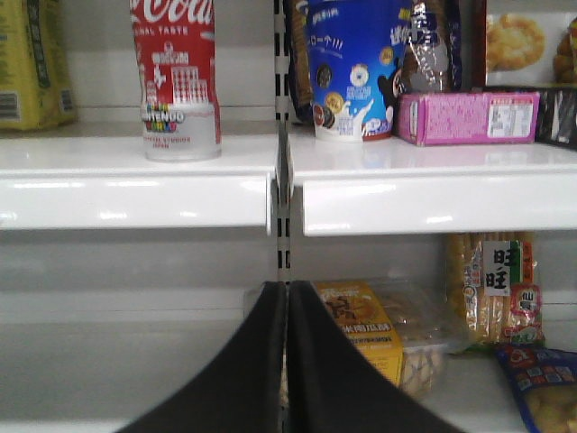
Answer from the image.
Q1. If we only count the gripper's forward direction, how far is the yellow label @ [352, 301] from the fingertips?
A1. around 13.7 inches

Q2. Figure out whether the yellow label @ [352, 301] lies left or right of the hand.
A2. right

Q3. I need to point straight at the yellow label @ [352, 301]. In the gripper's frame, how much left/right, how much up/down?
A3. right 3.2 inches / down 9.1 inches

